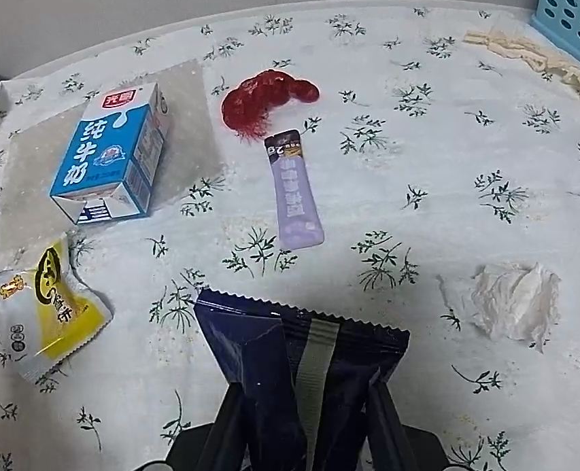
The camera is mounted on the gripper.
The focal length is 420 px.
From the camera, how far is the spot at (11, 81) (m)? 0.438m
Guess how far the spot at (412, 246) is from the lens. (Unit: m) 0.255m
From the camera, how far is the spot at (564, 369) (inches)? 7.8in
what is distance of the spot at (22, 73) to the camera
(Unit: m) 0.489m
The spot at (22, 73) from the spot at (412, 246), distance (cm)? 57.9cm
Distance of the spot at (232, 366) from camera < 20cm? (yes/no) yes
